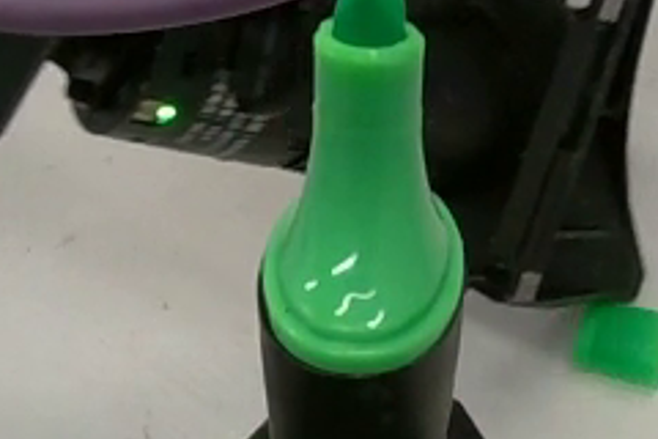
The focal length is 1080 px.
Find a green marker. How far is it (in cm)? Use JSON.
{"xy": [360, 270], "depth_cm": 8.5}
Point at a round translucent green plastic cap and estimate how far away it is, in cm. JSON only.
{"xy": [623, 341], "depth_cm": 36.9}
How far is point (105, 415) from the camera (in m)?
0.41
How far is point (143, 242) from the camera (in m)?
0.46
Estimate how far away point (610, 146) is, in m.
0.33
